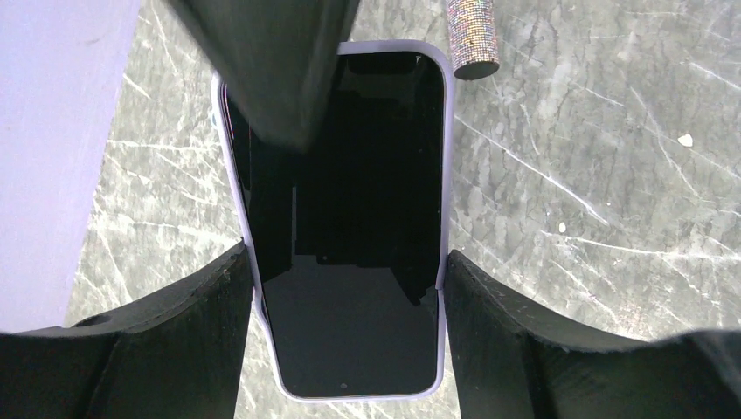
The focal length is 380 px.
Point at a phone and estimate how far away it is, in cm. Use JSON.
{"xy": [343, 202], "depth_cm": 13.2}
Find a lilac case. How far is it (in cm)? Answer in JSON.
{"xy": [399, 45], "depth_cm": 11.0}
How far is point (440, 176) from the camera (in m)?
0.126
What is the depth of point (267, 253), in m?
0.139
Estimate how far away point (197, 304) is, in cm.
9.2
